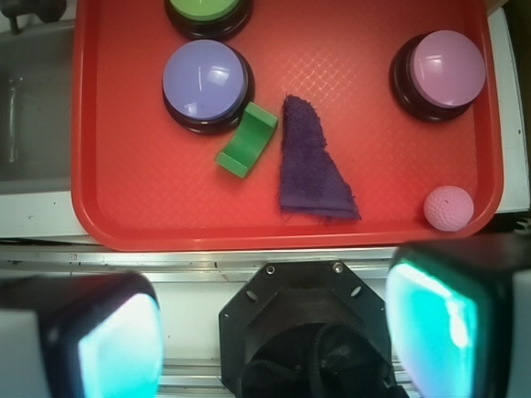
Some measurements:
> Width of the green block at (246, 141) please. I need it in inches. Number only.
1.2
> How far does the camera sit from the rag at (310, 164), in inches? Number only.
10.9
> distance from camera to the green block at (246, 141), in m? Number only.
0.279
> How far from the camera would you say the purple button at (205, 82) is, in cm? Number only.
25.8
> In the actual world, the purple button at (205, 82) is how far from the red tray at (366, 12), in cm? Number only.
17.7
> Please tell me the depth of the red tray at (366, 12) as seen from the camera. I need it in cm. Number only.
29.6
